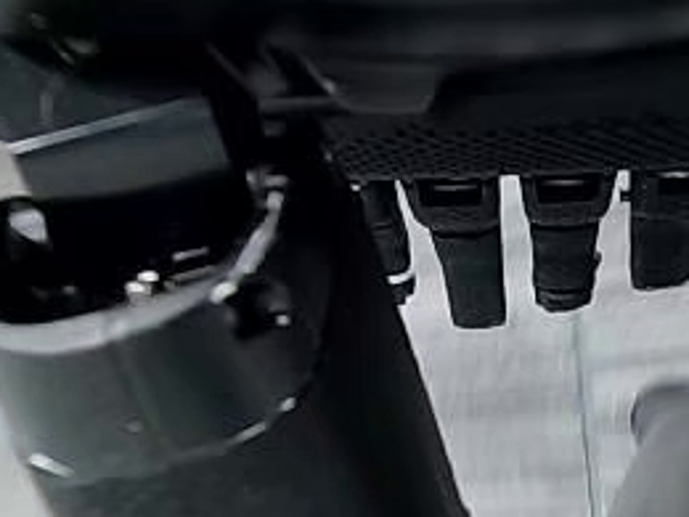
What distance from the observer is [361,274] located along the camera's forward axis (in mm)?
64

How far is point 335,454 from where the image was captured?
0.200 ft

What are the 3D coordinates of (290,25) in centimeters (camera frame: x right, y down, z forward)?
(-0.3, -1.5, 5.5)

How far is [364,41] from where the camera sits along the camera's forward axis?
5.6cm

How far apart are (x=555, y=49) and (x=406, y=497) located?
0.037 meters

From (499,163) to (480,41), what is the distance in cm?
2.4

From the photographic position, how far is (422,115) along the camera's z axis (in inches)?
2.61

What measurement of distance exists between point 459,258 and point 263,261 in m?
0.087

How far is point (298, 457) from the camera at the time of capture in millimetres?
60

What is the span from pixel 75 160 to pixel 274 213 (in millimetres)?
15

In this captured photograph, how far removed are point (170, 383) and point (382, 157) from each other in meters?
0.029

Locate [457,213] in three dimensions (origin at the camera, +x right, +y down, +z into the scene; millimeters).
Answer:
(17, -7, 119)

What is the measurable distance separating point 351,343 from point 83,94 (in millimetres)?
25

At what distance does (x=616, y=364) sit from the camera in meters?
0.562

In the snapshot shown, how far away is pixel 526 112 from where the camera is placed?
0.068 metres

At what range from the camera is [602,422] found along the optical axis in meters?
0.559

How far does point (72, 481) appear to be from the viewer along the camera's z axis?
0.061 metres

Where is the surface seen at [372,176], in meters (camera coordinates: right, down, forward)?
(0.003, -0.007, 0.076)
